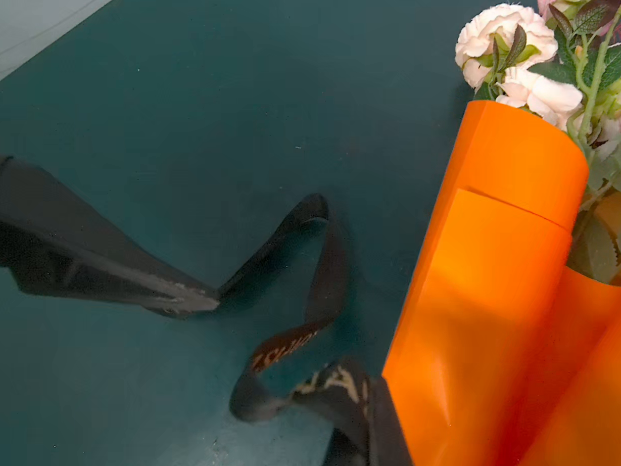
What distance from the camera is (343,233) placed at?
271 millimetres

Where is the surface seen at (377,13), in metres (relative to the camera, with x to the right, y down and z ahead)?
(0.078, -0.235, 0.365)

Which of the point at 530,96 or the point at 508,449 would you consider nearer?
the point at 508,449

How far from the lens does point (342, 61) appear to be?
0.35 m

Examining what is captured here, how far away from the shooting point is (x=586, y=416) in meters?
0.12

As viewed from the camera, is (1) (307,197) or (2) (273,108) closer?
(1) (307,197)

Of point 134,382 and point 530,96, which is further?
point 134,382

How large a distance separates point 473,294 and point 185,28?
0.44m

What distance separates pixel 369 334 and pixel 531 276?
0.12 meters

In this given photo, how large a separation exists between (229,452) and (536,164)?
9.35 inches

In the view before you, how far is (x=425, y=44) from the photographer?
332mm

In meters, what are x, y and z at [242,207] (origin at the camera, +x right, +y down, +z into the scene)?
(-0.055, -0.021, 0.302)

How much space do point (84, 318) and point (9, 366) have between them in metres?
0.06

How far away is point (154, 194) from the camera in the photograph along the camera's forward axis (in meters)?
0.33

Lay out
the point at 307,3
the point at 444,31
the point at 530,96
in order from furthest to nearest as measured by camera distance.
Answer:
the point at 307,3
the point at 444,31
the point at 530,96

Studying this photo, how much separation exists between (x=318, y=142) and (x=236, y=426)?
0.22 m

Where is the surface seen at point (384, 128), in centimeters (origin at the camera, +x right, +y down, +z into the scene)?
(6.9, -9.1, 30.1)

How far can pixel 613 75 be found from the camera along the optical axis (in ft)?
0.64

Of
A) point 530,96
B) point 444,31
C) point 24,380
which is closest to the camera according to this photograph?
point 530,96

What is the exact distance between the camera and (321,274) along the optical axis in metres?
0.26

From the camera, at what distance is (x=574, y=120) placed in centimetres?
20.5

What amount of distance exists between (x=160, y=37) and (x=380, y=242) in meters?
0.37

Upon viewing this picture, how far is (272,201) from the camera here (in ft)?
0.98
